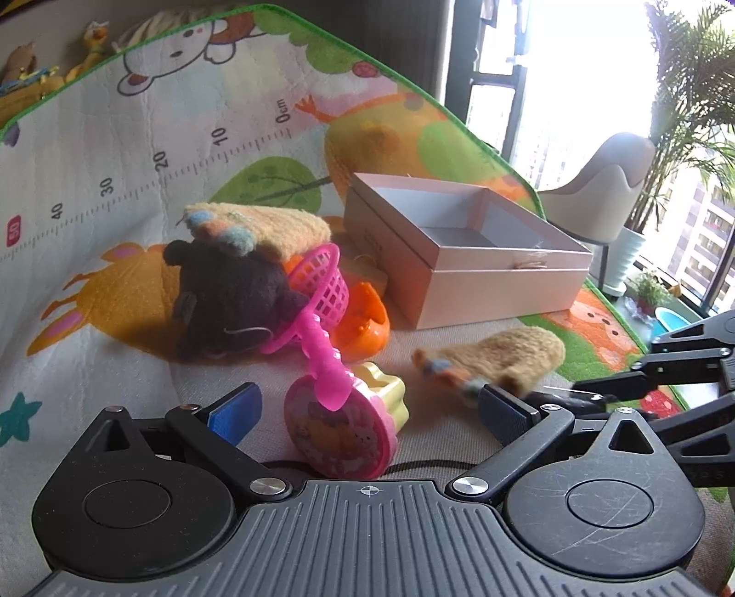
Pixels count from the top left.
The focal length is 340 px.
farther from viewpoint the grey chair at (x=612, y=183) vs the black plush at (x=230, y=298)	the grey chair
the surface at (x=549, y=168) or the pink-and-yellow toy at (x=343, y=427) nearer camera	the pink-and-yellow toy at (x=343, y=427)
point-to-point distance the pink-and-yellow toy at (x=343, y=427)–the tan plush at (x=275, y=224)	128 mm
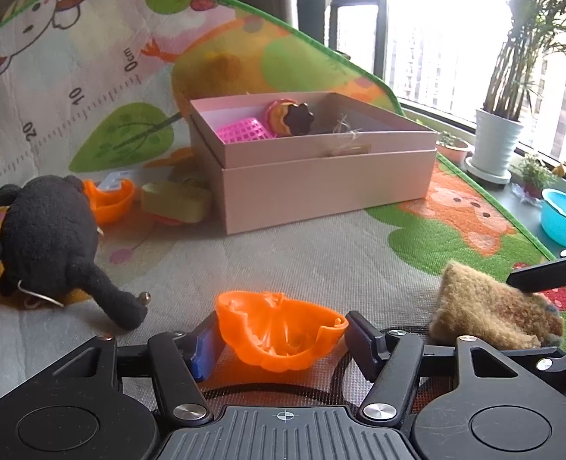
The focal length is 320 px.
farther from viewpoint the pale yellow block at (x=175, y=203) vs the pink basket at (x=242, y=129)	the pink basket
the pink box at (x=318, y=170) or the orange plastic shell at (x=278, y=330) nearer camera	the orange plastic shell
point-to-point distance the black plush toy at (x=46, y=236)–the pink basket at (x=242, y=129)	237 mm
